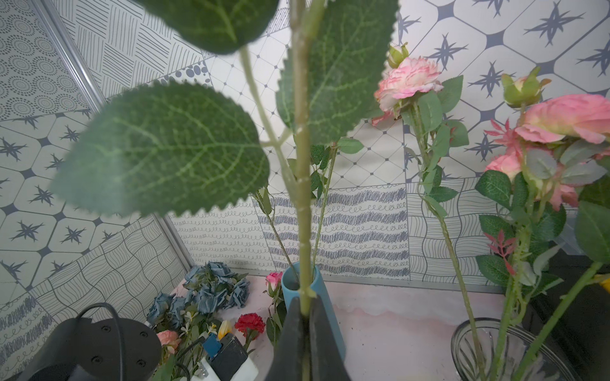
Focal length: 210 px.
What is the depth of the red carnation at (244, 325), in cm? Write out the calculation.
Physical span ≈ 6.0 cm
Opposite edges: (237, 319), (257, 336)
Span in pixels = √((257 − 237)² + (336 − 319)²) = 26 px
Distance = focal length × physical span ÷ span in pixels = 210 × 6.0 ÷ 26 = 48.5 cm
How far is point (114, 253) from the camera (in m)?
0.65
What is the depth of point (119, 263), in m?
0.66
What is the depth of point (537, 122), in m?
0.20
